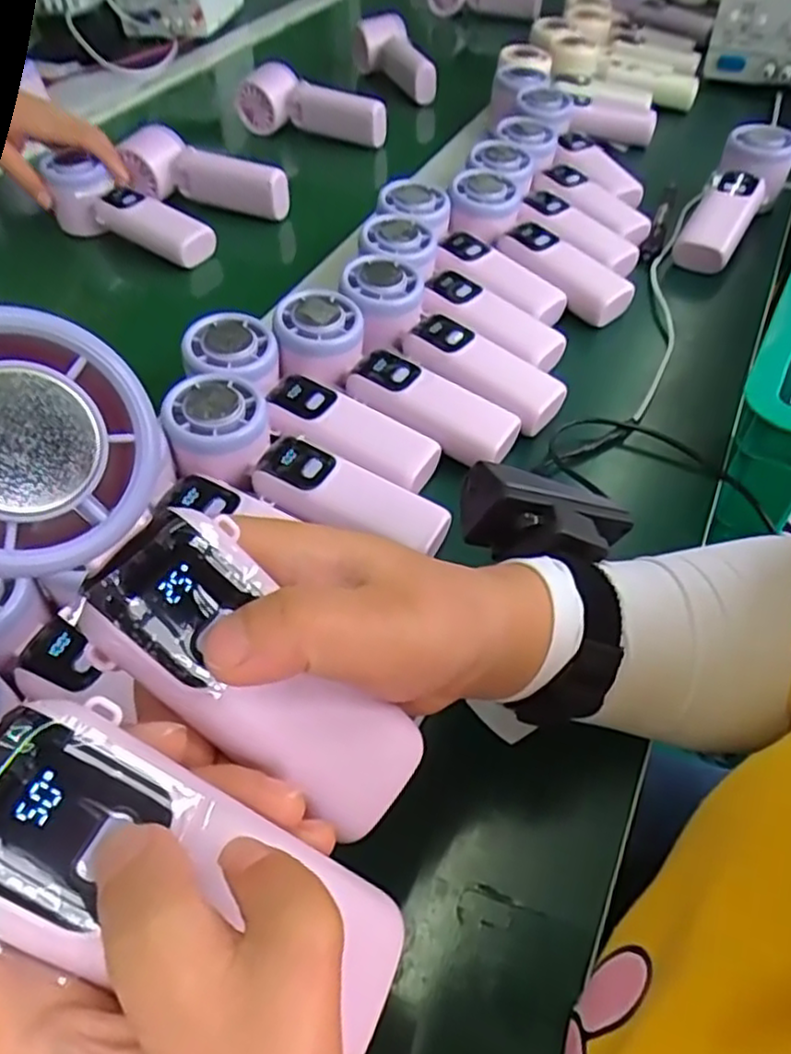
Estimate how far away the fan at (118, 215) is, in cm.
59.1
